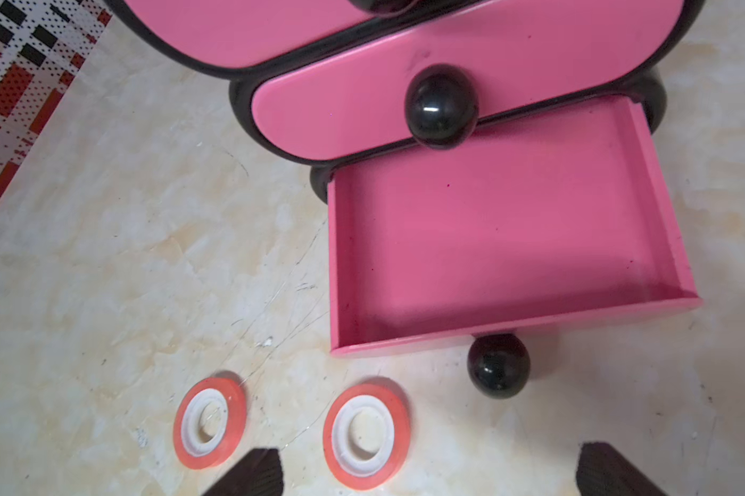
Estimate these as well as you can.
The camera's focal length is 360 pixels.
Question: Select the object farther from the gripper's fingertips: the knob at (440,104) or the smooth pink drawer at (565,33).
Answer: the smooth pink drawer

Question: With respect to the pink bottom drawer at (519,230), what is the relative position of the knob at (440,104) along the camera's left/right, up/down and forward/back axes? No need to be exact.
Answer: 0.05m to the left, 0.04m up and 0.07m back

